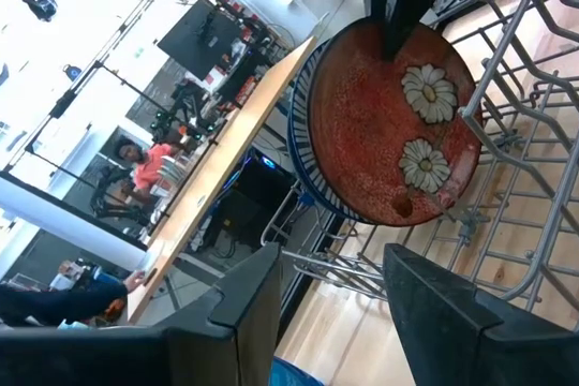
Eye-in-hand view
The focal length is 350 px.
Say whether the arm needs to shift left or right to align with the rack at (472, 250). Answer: right
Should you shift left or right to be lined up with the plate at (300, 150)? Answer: left
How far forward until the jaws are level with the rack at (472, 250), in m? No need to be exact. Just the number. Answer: 0.21
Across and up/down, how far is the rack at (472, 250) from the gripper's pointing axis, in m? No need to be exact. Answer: right 0.16, then down 0.11
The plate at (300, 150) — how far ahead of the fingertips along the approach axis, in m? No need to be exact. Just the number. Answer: 0.23
